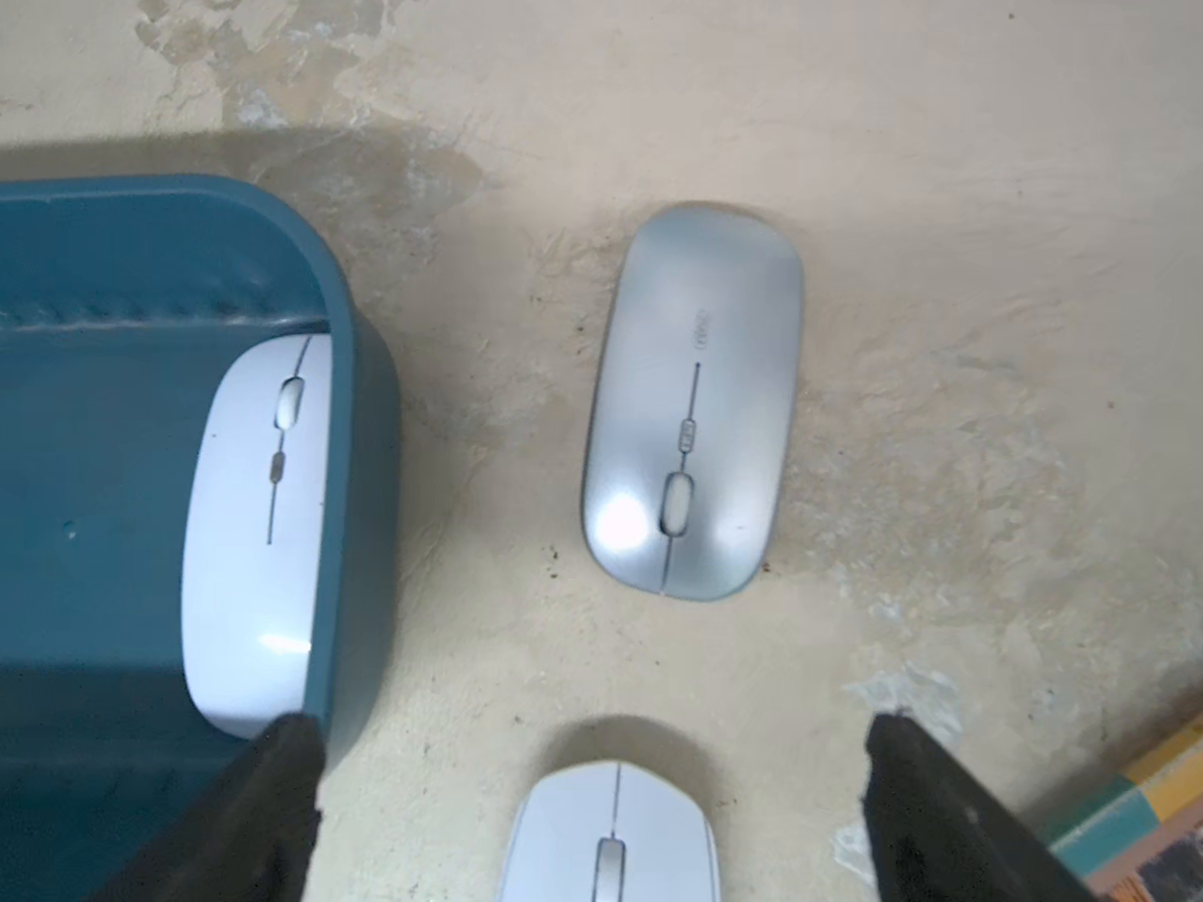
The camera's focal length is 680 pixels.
Q: How far is the grey mouse at <701, 339> from where the picture was taken? Tell me briefly.
A: Maybe 19.7 centimeters.
Q: The grey mouse at <701, 339> length? Tell me briefly.
A: Probably 11.0 centimeters.
Q: In the real world, how wide is the grey mouse at <701, 339>? Tell me briefly.
A: About 5.6 centimeters, judging by the image.
